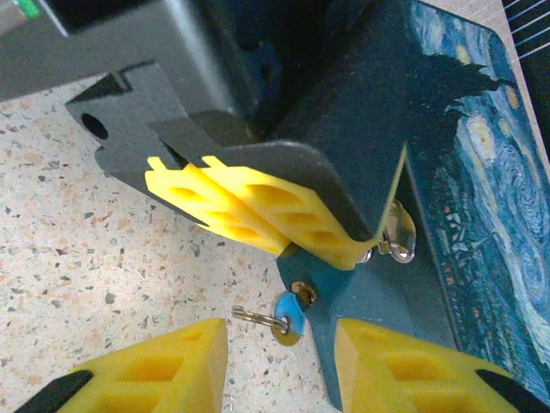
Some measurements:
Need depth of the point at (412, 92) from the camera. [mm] 119 mm.
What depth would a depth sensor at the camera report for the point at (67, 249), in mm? 115 mm.
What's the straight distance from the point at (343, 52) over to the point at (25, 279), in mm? 115 mm.
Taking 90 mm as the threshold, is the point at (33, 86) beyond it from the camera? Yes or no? No.
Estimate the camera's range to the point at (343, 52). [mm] 59 mm.
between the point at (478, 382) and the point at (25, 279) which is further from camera The point at (25, 279).
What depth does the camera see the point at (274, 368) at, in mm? 150 mm.
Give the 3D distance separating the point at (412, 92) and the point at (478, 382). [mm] 95 mm.
